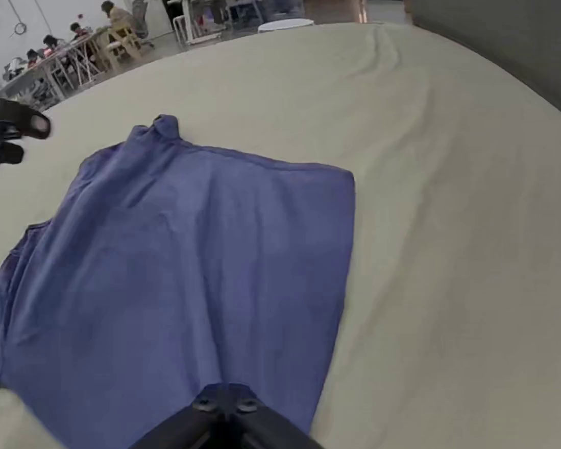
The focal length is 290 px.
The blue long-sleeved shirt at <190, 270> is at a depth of 278mm.
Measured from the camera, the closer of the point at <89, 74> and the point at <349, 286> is the point at <349, 286>.
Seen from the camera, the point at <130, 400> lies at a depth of 194mm.
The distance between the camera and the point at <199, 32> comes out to 3777mm.
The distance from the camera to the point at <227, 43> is 1018mm.
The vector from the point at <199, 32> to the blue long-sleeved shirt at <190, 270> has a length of 4751mm.
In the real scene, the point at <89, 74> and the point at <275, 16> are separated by 3271mm, point to point.
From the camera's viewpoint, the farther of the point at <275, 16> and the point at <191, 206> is the point at <275, 16>.
